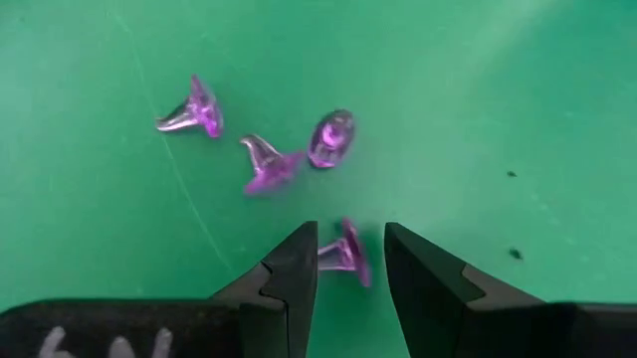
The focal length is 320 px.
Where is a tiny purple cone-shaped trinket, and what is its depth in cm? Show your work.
Position in the image: (197, 112)
Opposite edges: (180, 104), (219, 135)
Size in the image = √((219 − 180)² + (135 − 104)²) = 50 px
True size ≈ 1.9 cm
Distance = focal length × true size ÷ size in the image = 320 × 1.9 ÷ 50 = 12.2 cm
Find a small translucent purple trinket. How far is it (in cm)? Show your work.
Position in the image: (332, 137)
Opposite edges: (317, 167), (345, 110)
Size in the image = √((345 − 317)² + (167 − 110)²) = 64 px
True size ≈ 2.5 cm
Distance = focal length × true size ÷ size in the image = 320 × 2.5 ÷ 64 = 12.5 cm
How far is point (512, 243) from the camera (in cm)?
12.4
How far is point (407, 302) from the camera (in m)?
0.082
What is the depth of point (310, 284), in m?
0.084
